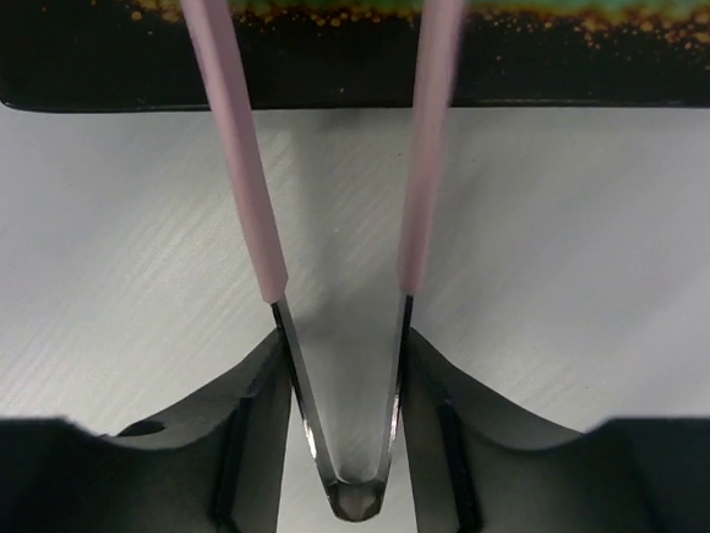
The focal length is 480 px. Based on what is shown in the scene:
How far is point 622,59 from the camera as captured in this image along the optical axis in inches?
4.45

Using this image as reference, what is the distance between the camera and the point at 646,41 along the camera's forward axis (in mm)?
113

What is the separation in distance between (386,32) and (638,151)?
0.080 metres

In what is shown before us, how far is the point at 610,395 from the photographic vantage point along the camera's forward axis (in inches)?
5.95

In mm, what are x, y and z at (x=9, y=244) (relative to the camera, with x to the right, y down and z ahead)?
(-110, -7, 150)

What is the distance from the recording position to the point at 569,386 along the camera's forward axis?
151 millimetres

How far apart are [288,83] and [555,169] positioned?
0.079m

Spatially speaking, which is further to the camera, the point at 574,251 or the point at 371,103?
the point at 574,251

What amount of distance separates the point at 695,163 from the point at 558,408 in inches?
3.27

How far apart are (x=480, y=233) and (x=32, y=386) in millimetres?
157

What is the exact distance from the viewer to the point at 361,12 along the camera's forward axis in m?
0.117

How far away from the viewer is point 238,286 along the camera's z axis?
15.0 centimetres

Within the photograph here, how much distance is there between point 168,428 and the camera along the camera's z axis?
74mm

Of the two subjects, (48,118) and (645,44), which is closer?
(645,44)

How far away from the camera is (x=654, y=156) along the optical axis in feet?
0.449

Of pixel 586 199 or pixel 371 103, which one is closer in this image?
pixel 371 103

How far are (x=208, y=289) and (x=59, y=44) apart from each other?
0.075 metres

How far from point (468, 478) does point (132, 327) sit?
0.414 ft

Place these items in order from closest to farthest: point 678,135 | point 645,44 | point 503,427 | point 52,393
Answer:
1. point 503,427
2. point 645,44
3. point 678,135
4. point 52,393

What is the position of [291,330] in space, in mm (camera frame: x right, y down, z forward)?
(-20, 20, 148)

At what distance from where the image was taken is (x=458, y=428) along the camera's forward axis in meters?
0.076

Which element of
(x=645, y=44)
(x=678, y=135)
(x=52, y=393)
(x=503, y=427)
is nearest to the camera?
(x=503, y=427)

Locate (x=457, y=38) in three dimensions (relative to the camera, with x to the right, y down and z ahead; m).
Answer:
(0.024, -0.054, 0.114)
